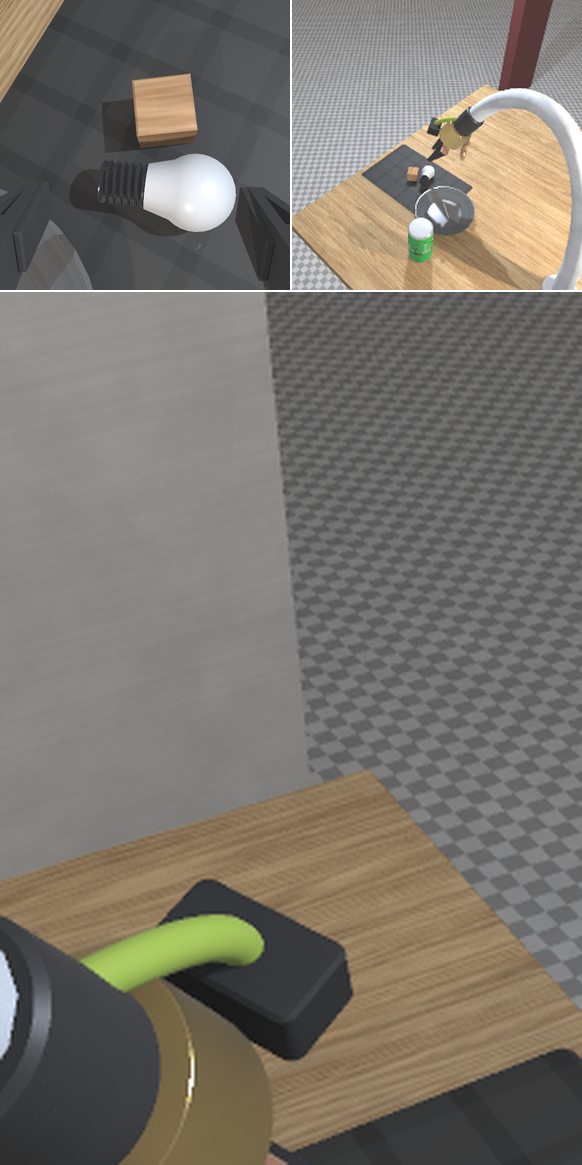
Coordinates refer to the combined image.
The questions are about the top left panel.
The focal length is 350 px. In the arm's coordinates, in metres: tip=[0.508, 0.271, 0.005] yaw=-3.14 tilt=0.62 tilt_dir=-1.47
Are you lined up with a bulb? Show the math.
Bulb: pixel (173, 190)
Spot straight below the gripper: (154, 212)
Offset right in the picture ≈ 0.010 m
Offset up in the picture ≈ 0.011 m
Picture right, in the arm's axes = (cos(yaw), sin(yaw)) = (cos(-3.14), sin(-3.14)) = (-1.000, -0.002)
Picture up, in the arm's axes = (-sin(yaw), cos(yaw)) = (0.002, -1.000)
Move = offset right * picture right + offset up * picture up = 0.010 * (-1.000, -0.002) + 0.011 * (0.002, -1.000) = (-0.010, -0.011) m
Goal = tip + move = (0.508, 0.271) + (-0.010, -0.011) = (0.498, 0.260) m
Length of the move = sqrt((-0.010)^2 + (-0.011)^2) = 0.015 m
Lined up (within 0.02 m)? 0.015 < 0.02, so yes
